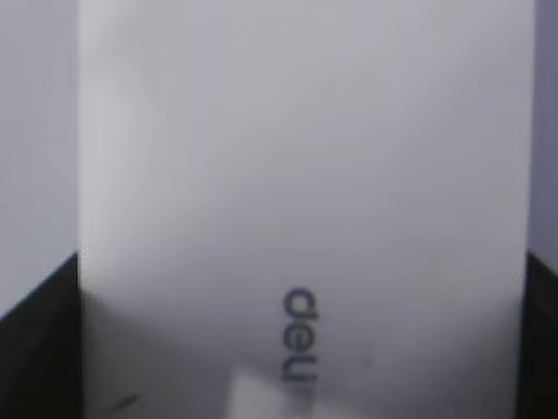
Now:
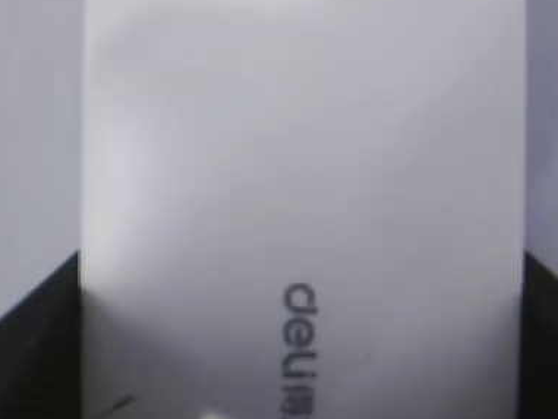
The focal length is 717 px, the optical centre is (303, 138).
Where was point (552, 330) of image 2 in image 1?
on the gripper
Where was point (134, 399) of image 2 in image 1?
moved
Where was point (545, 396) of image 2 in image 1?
on the gripper
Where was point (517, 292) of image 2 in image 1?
on the gripper
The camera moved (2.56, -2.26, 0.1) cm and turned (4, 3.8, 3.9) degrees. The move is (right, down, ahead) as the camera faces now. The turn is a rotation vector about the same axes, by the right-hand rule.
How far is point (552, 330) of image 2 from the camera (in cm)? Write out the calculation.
In image 1: it moves with the camera, so can't triangulate
Depth by eye: about 9.0 cm
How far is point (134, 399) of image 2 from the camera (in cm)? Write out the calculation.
In image 1: it moved, so can't triangulate
Depth by eye: about 9.6 cm
